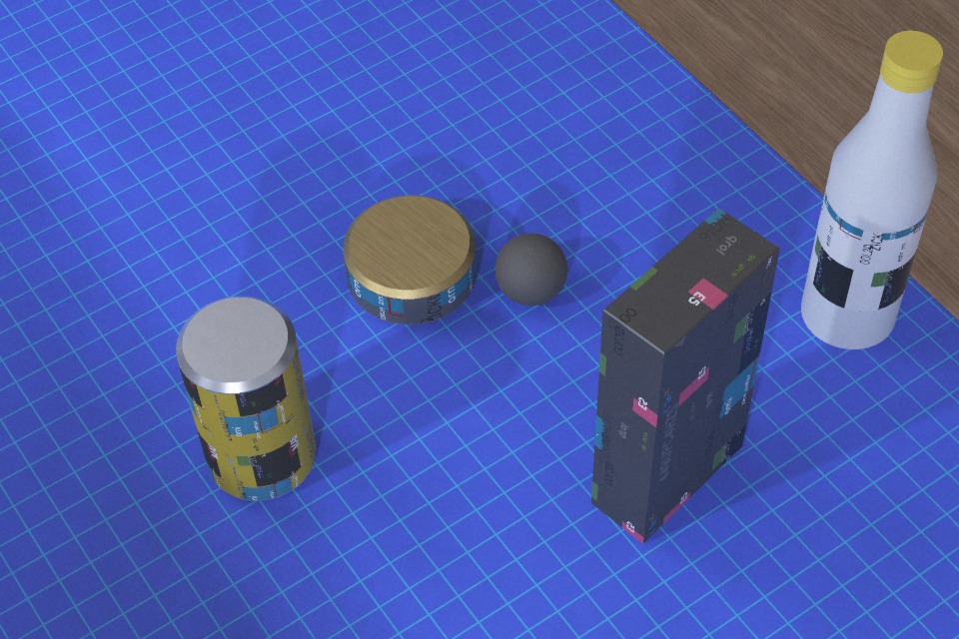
farther item, the box at (x=679, y=371) vs the can at (x=411, y=260) - the can
farther item, the surface at (x=929, y=235) vs the ball at (x=530, y=270) - the surface at (x=929, y=235)
the surface at (x=169, y=361) distance from viewpoint - 109 cm
